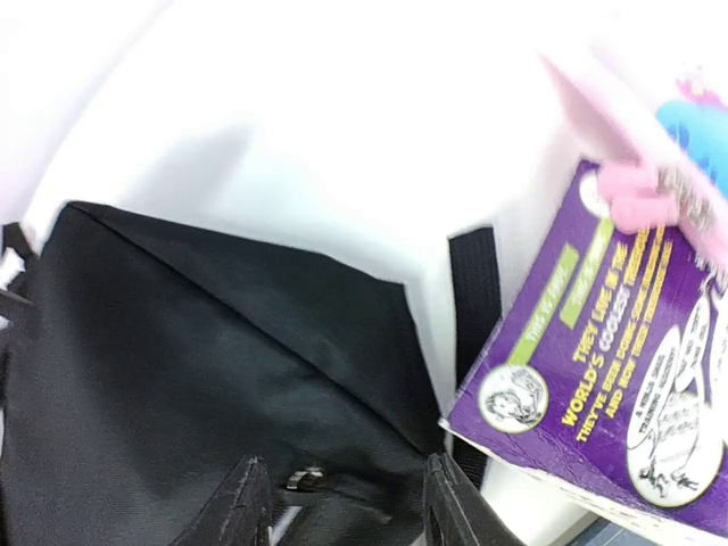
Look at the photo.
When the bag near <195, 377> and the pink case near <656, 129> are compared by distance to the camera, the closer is the pink case.
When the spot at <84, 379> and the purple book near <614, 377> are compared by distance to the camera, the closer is the purple book near <614, 377>.
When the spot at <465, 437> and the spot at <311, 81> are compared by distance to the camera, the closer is the spot at <465, 437>.
